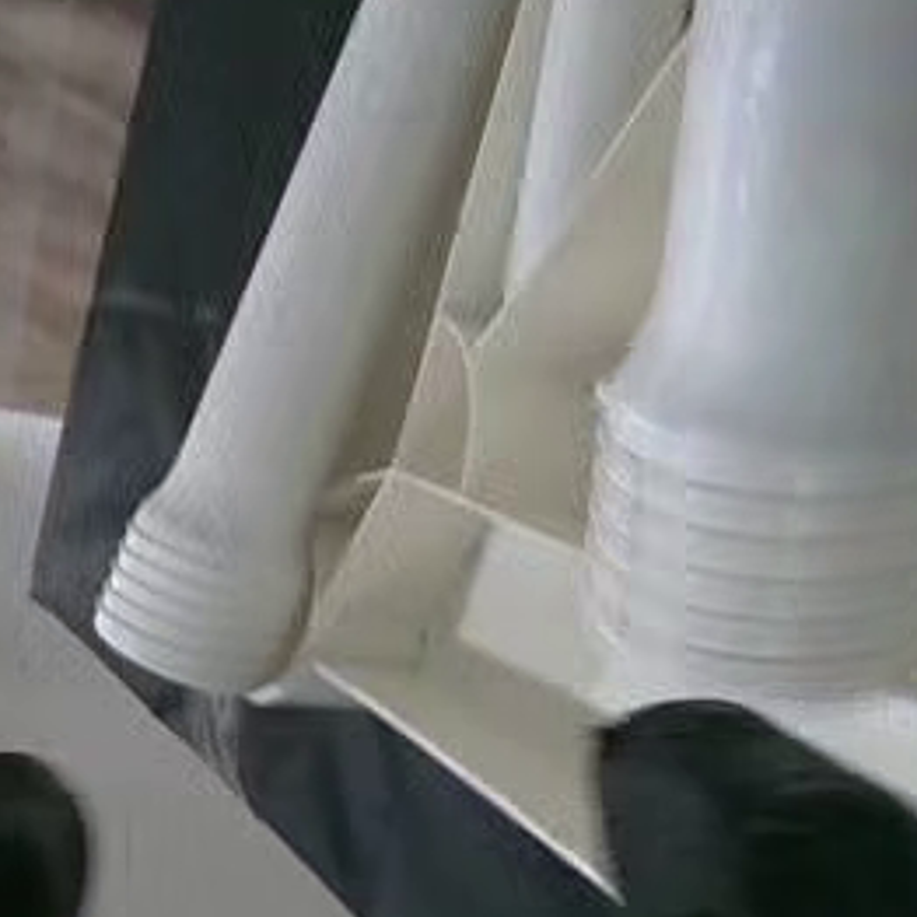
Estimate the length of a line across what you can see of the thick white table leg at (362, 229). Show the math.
Actual size ≈ 4.2 cm
Opposite edges: (285, 198), (437, 259)
Apparent size = √((437 - 285)² + (259 - 198)²) = 164 px
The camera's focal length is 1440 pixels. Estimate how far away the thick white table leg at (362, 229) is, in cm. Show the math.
Depth = focal length · actual size / apparent size = 1440 · 4.2 / 164 = 36.9 cm
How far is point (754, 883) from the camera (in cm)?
7.9
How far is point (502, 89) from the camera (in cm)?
32.4
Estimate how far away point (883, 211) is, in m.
0.149
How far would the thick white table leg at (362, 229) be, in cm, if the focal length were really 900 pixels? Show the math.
Depth = focal length · actual size / apparent size = 900 · 4.2 / 164 = 23.0 cm
